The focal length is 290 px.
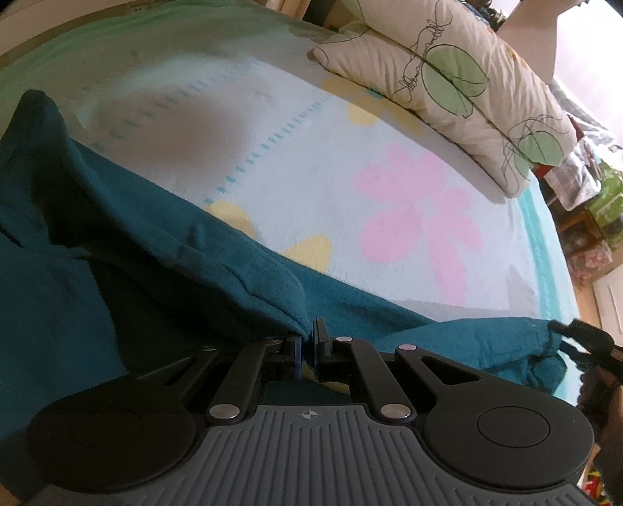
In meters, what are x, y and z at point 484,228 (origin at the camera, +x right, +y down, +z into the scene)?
(0.299, -0.054, 0.422)

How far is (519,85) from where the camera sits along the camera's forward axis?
0.372 metres

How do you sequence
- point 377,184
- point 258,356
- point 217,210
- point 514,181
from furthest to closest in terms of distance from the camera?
point 514,181
point 377,184
point 217,210
point 258,356

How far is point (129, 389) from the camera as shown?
61 mm

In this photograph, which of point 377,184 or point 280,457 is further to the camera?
point 377,184

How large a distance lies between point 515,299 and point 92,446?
19.42 inches

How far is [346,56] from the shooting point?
47.6 centimetres

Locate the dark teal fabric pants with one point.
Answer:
(129, 249)

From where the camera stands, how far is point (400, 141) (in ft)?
1.478

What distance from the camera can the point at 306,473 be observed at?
4.5 cm

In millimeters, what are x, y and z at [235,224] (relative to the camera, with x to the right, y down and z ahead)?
(-63, -31, 249)

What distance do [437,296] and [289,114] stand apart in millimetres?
306

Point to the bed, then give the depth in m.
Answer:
(311, 164), 0.329 m

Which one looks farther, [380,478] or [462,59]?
[462,59]

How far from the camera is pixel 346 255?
0.910ft

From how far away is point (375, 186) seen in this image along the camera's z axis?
0.352 meters

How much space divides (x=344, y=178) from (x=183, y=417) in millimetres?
319

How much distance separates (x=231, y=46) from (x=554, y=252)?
0.898 meters

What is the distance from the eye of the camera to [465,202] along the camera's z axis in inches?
17.12
